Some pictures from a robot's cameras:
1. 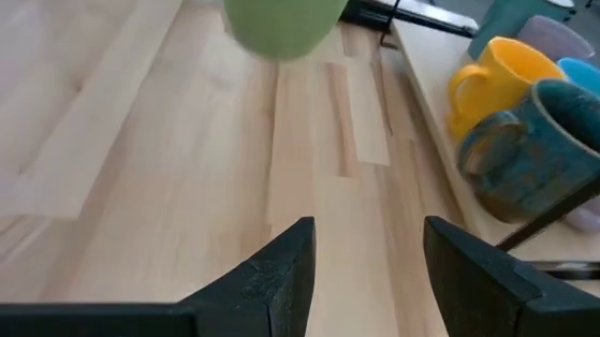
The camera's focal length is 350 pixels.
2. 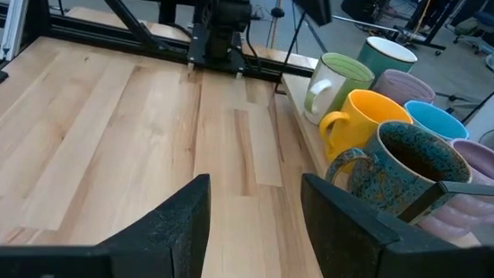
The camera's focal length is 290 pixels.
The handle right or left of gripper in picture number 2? Right
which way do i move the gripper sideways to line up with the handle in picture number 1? Right
